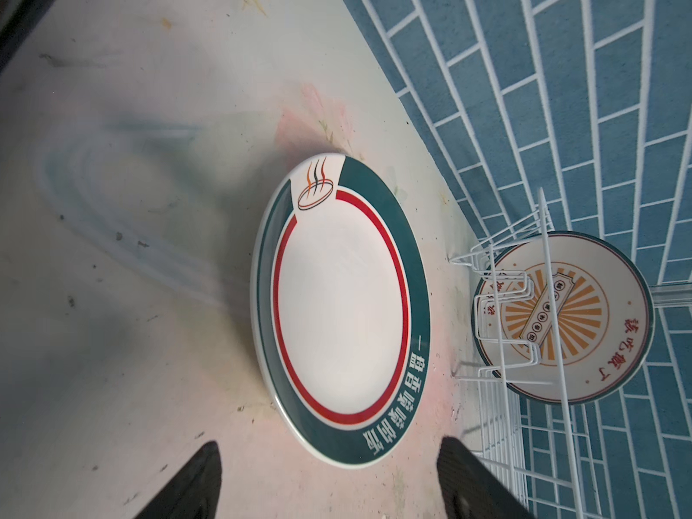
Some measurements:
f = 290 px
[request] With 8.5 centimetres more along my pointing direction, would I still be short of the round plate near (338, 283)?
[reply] Yes.
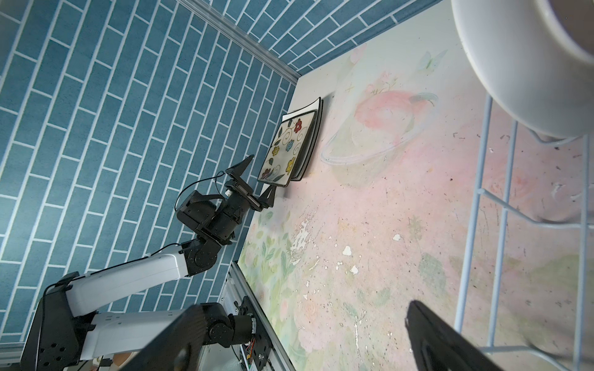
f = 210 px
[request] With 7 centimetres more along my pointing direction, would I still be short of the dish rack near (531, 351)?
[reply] No.
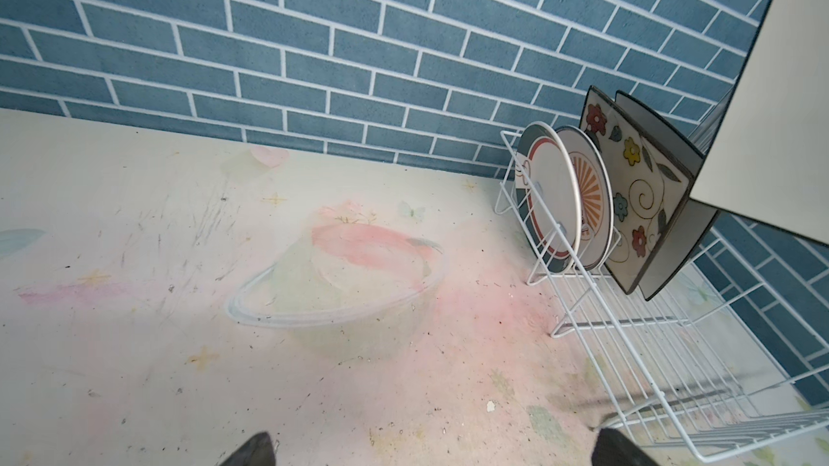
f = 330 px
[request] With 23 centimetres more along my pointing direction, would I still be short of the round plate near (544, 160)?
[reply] Yes.
